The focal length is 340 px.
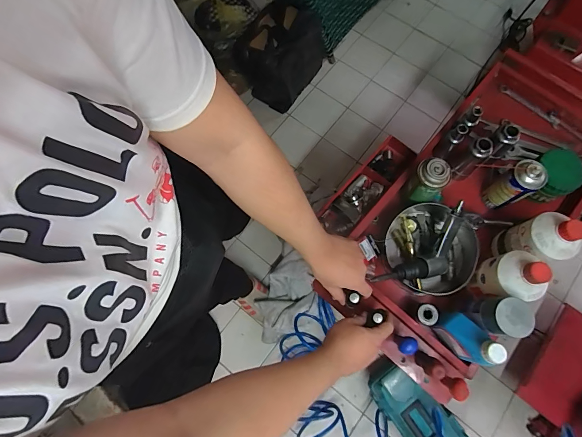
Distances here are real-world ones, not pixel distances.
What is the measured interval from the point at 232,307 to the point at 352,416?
61.2cm

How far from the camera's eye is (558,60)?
107.2cm

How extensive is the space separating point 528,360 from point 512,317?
0.998 metres

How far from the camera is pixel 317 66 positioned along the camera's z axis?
1452 millimetres

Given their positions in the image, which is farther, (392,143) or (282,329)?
(282,329)

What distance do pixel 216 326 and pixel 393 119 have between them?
1.219m

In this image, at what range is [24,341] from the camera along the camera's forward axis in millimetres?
216

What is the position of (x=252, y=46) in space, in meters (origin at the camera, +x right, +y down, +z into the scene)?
(-0.158, -0.714, 1.391)

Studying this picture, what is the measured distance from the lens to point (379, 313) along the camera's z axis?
610mm

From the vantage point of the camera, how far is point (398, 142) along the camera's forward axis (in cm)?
82.6

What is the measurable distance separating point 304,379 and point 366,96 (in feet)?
4.946

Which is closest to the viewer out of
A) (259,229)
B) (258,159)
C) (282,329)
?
(258,159)

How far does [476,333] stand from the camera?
594mm

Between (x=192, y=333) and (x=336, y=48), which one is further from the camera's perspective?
(x=336, y=48)

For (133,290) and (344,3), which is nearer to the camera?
(133,290)

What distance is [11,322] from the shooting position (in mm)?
211

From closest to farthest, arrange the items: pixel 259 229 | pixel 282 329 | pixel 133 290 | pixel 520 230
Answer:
pixel 133 290 → pixel 520 230 → pixel 282 329 → pixel 259 229

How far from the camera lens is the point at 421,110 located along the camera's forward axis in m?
1.633

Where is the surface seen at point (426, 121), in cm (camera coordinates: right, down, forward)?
(66.8, -47.8, 160.4)

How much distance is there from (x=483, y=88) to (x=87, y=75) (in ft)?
3.145

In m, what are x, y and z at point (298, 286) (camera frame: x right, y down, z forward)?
(0.037, 0.261, 1.354)

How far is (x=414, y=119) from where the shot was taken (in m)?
1.607

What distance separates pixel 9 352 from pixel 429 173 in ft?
2.057
